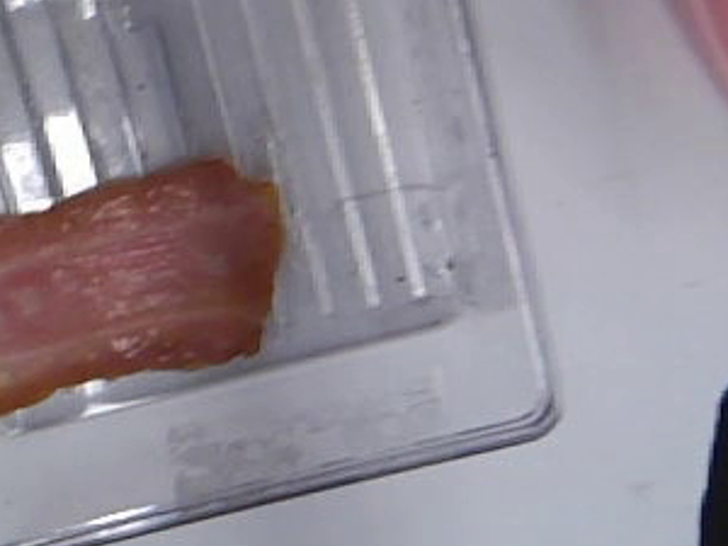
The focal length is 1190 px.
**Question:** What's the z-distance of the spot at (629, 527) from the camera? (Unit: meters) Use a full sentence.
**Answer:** The spot at (629, 527) has a depth from the camera of 0.318 meters.

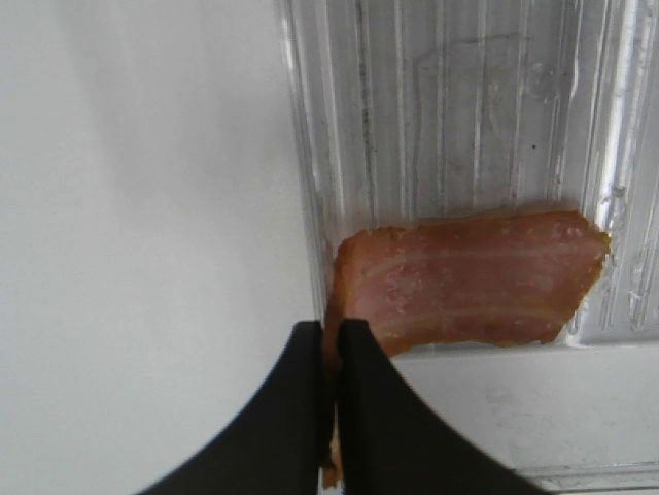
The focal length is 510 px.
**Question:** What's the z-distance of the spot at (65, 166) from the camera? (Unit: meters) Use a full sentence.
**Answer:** The spot at (65, 166) has a depth from the camera of 0.156 meters.

